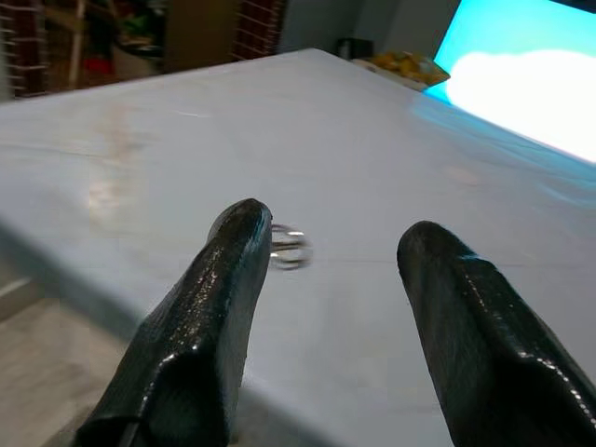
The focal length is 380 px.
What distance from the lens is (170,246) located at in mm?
247

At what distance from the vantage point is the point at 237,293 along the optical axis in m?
0.068

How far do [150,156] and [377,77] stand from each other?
2.452ft

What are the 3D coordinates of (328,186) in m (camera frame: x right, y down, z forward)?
(0.031, -0.029, 0.361)

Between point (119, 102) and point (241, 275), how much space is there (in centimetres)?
38.4

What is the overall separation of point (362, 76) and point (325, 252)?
0.749 metres

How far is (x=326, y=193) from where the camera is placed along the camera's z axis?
1.149ft

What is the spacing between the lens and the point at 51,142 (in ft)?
0.998

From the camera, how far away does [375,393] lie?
0.195m

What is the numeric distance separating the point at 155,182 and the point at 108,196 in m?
0.038

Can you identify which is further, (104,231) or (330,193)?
(330,193)

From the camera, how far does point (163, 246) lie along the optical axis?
246 mm

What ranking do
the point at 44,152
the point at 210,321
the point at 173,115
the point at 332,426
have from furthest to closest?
the point at 173,115 > the point at 44,152 > the point at 332,426 > the point at 210,321

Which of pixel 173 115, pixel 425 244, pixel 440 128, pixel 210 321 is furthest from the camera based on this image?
pixel 440 128

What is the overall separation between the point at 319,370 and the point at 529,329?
0.155 m

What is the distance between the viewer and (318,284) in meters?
0.251

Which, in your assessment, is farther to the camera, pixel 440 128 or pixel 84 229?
pixel 440 128

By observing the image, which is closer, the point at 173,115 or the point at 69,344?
the point at 173,115

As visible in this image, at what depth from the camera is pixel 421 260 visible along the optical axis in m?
0.089

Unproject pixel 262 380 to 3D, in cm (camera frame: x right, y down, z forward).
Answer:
(-1.7, 8.2, 18.8)

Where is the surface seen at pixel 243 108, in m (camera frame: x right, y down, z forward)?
(-0.064, -0.133, 0.463)

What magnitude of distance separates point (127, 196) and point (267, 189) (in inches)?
4.44

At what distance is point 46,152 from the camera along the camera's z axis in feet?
0.964
